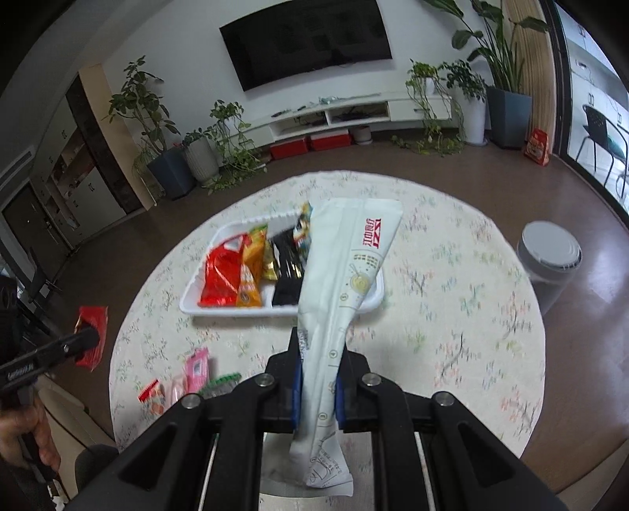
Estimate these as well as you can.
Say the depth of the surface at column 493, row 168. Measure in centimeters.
Its depth is about 124.2 centimeters.
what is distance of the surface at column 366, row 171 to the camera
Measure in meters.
Roughly 1.469 meters.
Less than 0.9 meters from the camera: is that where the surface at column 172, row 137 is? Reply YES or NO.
NO
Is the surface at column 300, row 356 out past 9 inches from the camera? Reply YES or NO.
NO
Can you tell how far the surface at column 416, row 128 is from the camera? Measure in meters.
Around 1.785 meters.
